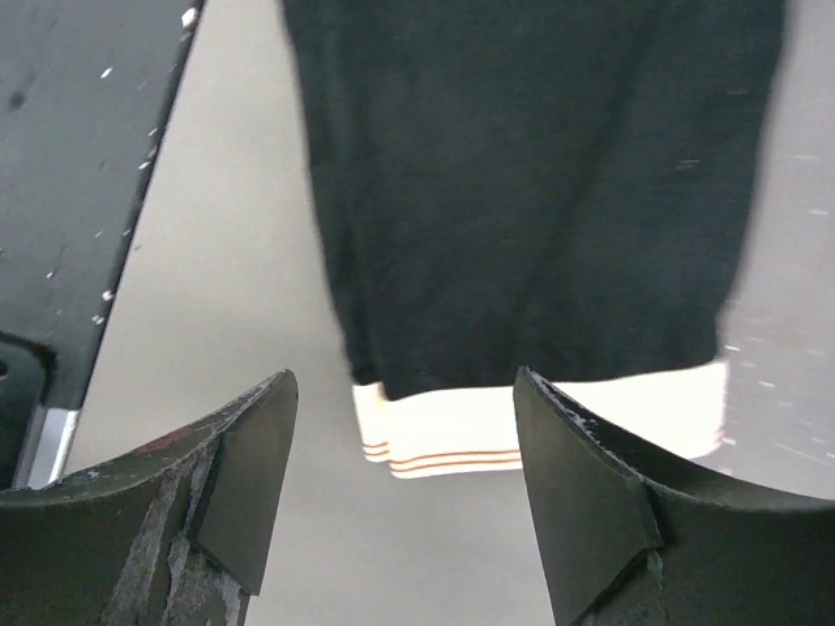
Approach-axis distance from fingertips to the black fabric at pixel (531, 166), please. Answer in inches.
3
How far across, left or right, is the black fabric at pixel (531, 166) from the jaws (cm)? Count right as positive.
5
